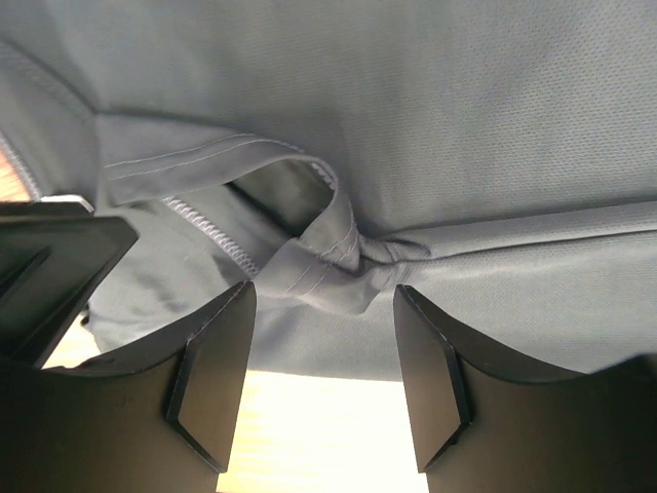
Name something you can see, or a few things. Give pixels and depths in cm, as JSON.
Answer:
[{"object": "bunched sleeve", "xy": [329, 269], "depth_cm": 16.5}]

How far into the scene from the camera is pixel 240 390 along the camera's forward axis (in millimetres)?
130

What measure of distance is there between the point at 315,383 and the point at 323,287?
11.2cm

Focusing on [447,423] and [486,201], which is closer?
[447,423]

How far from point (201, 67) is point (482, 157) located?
0.373 ft

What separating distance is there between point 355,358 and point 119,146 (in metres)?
0.16

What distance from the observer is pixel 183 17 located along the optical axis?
148 millimetres

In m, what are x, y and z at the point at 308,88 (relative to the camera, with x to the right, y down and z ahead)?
(-0.008, -0.059, 0.151)

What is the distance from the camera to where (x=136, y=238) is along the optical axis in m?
0.17

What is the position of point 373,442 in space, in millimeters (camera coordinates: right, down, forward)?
(30, 135, 275)

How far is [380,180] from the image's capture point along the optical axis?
16.4cm

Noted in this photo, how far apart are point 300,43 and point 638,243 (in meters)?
0.14

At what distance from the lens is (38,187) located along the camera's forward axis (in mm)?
214

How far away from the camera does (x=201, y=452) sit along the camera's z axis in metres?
0.09

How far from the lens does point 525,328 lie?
0.606 feet

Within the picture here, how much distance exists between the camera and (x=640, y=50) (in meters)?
0.12

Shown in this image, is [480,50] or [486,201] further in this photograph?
[486,201]

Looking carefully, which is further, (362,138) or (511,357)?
(362,138)
